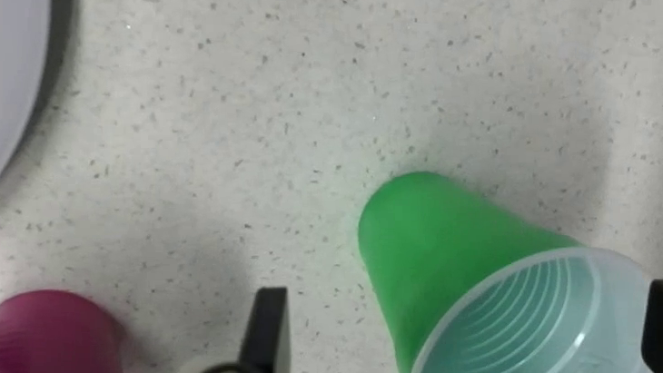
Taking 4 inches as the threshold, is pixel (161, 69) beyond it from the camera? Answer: Yes
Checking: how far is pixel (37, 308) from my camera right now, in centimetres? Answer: Pixel (37, 308) sits about 26.3 centimetres away.
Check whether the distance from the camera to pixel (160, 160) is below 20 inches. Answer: Yes
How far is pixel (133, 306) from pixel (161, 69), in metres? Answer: approx 0.106 metres
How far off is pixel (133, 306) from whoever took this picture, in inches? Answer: Somewhere near 11.5 inches.
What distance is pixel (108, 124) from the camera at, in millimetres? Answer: Around 262 millimetres.
